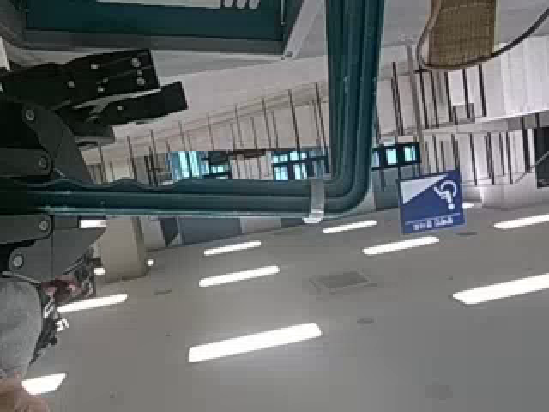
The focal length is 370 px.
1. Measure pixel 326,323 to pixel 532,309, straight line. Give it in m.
1.771 m
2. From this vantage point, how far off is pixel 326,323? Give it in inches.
143.9 in
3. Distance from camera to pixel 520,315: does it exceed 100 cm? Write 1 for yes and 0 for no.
1
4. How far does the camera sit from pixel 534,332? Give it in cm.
293.9 cm
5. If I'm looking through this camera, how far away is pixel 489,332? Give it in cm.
305.4 cm
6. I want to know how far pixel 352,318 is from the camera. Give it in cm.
367.8 cm
